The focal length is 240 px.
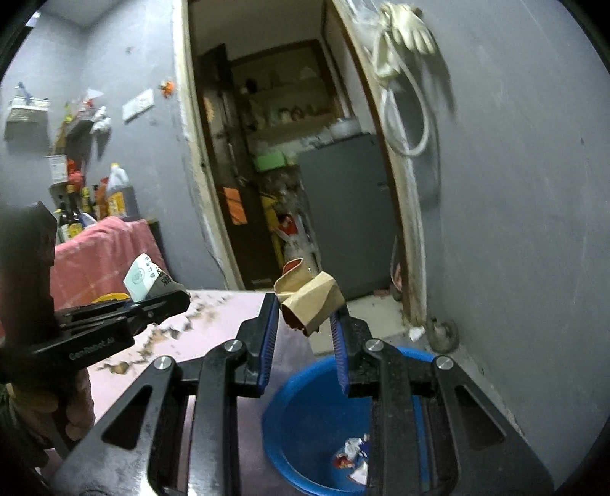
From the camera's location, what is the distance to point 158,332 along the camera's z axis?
0.372m

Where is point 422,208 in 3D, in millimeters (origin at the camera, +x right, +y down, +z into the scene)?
(435, -122, 749)

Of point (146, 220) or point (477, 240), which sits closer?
point (477, 240)

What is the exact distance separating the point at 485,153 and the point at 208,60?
189.1 cm

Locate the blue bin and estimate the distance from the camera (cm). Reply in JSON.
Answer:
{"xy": [305, 416], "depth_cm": 30.6}

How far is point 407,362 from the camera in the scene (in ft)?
0.232

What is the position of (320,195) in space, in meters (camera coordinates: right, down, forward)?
(0.098, -0.227, 1.112)

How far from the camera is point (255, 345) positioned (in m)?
0.082

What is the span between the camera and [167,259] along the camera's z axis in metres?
0.825

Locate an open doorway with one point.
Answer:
(290, 172)

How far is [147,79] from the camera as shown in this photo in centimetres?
64.3

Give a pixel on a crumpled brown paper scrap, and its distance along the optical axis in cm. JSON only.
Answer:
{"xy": [309, 300], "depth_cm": 10.6}

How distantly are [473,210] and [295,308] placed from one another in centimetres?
67.6

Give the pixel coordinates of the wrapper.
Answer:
(141, 277)

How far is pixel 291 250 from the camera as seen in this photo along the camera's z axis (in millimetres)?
1725

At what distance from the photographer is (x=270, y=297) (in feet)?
0.379

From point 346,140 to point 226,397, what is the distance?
1.167 metres

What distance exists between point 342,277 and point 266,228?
2.198 feet

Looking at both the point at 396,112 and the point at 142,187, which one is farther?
the point at 142,187

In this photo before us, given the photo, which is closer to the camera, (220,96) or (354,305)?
(354,305)

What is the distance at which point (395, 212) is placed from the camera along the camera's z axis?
0.870m
